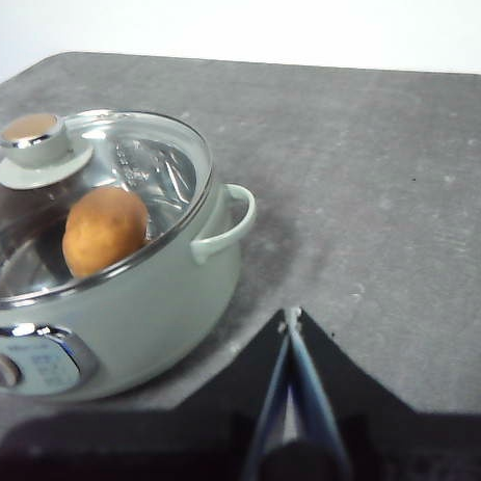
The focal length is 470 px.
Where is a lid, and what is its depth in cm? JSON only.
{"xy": [135, 149], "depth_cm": 43.7}
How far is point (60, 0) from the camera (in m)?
0.908
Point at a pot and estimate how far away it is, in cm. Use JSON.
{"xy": [38, 330], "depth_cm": 29.8}
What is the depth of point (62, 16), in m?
0.931
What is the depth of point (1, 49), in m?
1.038
